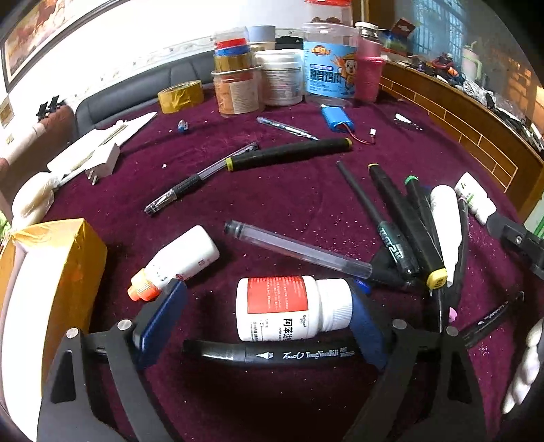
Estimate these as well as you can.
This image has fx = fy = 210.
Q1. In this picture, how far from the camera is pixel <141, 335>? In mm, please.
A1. Around 62 mm.

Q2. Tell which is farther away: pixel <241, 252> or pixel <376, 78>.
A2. Pixel <376, 78>.

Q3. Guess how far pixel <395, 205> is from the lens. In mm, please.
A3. Around 135 mm.

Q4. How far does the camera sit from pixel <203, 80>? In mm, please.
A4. Around 1046 mm.

